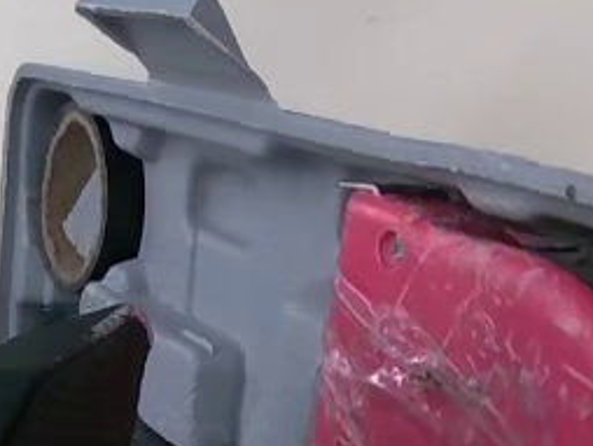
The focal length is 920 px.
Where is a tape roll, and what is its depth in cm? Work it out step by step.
Location: (92, 206)
Endpoints: (91, 115), (91, 279)
Size in the image = 279 - 115 = 164 px
Physical size ≈ 3.3 cm
Distance from the camera = focal length * physical size / size in the image = 920 * 3.3 / 164 = 18.5 cm
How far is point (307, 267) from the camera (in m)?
0.141
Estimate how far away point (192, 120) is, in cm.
14.7
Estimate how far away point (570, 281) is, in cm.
8.6
